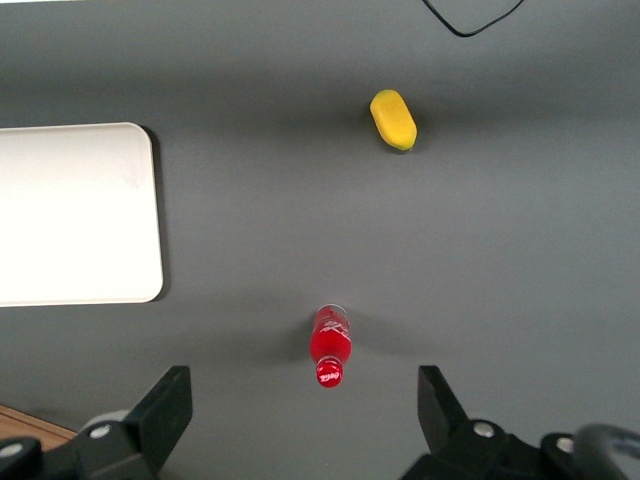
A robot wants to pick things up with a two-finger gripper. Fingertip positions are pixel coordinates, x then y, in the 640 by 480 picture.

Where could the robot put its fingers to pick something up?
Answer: [[370, 140], [411, 104]]

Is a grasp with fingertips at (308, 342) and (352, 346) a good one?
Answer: No

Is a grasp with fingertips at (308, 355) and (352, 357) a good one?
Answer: Yes

